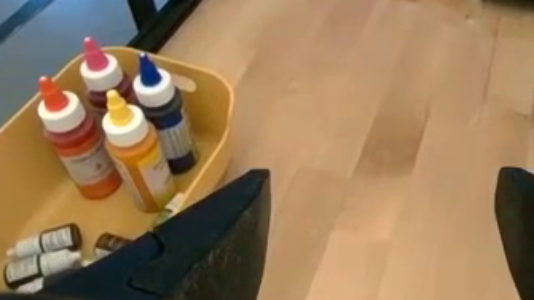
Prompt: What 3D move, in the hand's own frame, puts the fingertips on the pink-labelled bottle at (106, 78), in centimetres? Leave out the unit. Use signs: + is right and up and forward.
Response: (-18.8, -6.0, 27.0)

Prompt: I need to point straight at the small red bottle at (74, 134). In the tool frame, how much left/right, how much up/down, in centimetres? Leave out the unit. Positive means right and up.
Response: (-20.2, -9.1)

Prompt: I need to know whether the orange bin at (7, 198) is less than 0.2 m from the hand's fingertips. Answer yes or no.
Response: no

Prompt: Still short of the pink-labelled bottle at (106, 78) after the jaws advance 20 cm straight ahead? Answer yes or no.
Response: yes

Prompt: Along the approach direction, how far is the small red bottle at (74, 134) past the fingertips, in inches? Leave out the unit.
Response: 9.4

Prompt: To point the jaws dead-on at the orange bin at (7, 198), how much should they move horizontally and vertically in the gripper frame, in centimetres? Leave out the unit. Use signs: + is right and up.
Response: (-26.0, -14.1)

